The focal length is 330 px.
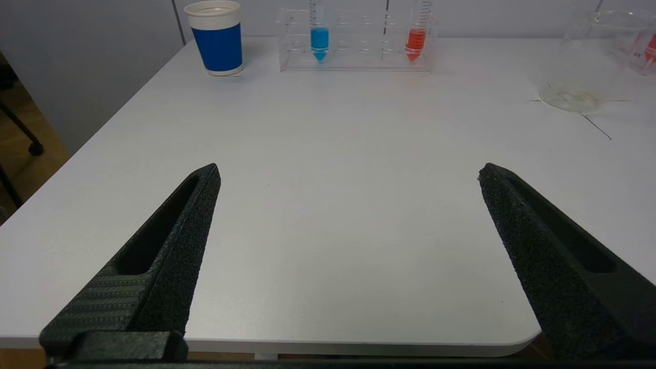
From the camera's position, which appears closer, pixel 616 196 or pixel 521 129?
pixel 616 196

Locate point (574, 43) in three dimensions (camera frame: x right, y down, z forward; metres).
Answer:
(0.321, -0.178, 0.421)

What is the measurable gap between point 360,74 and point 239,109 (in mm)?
203

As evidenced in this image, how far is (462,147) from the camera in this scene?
1.204 ft

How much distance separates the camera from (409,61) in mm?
540

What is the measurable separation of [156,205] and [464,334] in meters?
0.27

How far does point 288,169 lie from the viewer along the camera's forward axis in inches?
13.31

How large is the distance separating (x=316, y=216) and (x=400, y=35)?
488mm

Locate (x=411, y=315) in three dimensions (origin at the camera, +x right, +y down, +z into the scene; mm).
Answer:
(58, 90, 221)

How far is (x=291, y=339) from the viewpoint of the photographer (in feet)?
0.69

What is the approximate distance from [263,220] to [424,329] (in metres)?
0.15

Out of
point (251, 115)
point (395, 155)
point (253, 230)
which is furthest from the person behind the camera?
point (251, 115)

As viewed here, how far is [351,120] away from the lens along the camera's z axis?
0.41m

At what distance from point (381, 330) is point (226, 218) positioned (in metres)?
0.16

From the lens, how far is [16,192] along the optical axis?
1.36 metres

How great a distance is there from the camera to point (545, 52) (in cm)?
59.8

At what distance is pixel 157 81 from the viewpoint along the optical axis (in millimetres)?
504

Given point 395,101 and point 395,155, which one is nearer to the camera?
point 395,155

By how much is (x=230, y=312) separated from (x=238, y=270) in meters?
0.03

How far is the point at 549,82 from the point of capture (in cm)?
45.9

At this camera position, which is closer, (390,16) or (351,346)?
(351,346)

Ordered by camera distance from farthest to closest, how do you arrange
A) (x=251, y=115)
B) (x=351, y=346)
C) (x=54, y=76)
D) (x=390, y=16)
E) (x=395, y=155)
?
(x=54, y=76), (x=390, y=16), (x=251, y=115), (x=395, y=155), (x=351, y=346)

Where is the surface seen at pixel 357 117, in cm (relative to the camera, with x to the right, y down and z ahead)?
(4.2, -8.1, 41.5)
